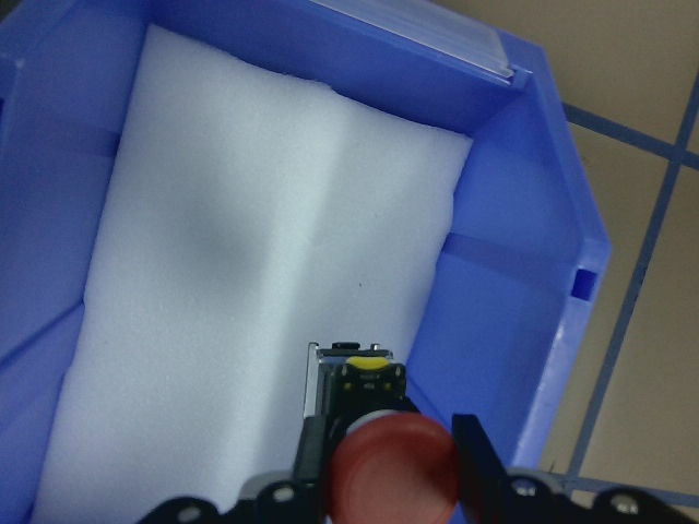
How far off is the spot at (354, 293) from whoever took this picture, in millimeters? 275
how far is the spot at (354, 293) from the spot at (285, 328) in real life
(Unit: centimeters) 4.1
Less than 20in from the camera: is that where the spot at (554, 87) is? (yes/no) Yes
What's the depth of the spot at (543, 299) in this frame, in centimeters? 19.3
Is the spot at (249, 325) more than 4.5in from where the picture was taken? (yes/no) Yes
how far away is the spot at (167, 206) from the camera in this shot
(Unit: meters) 0.249
